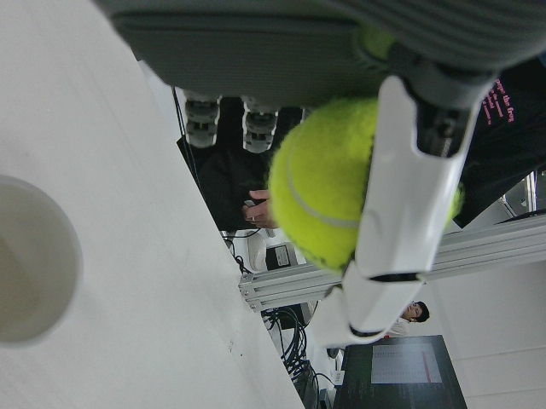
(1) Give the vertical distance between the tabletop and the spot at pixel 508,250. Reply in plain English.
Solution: Its height is 43.2cm.
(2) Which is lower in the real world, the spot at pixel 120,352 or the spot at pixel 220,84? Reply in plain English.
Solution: The spot at pixel 120,352 is lower.
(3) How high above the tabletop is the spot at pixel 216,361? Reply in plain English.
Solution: It's 0.0cm up.
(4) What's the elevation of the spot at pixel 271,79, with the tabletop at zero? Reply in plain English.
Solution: It's 27.1cm up.
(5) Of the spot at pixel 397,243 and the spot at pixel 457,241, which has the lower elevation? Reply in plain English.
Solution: The spot at pixel 397,243 is lower.
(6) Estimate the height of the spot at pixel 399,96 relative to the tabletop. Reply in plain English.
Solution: Its height is 29.7cm.
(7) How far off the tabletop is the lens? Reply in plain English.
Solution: It's 29.0cm up.
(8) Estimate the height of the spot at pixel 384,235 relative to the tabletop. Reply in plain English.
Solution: It's 28.7cm up.
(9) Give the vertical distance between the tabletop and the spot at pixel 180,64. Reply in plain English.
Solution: It's 25.4cm up.
